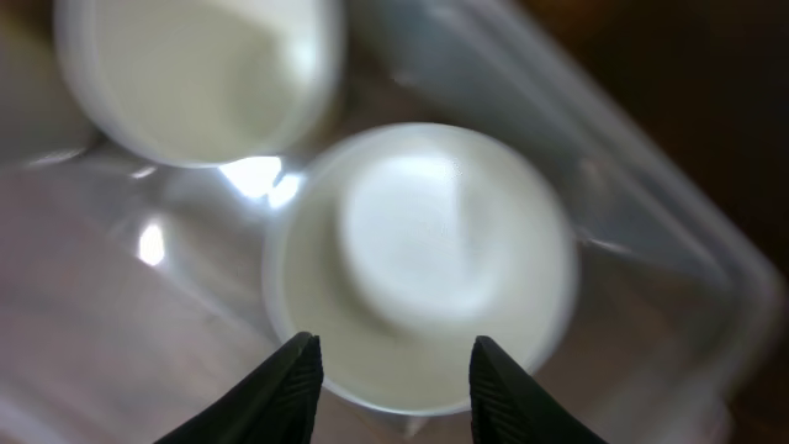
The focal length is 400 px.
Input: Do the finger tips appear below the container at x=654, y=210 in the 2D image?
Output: yes
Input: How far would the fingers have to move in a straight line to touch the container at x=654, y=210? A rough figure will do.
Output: 8 inches
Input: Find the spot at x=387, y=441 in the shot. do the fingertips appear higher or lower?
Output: higher
